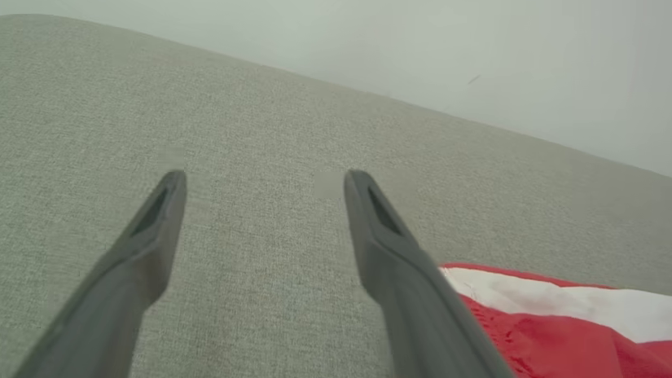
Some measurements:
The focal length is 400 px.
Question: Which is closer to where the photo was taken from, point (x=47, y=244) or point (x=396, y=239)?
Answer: Point (x=396, y=239)

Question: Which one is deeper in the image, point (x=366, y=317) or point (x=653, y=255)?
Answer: Point (x=653, y=255)

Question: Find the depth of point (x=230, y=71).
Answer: About 38.4 cm

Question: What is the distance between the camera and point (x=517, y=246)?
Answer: About 32.9 cm

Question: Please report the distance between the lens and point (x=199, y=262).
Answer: About 21.7 cm

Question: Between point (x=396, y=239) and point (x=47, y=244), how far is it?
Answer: About 19.7 cm

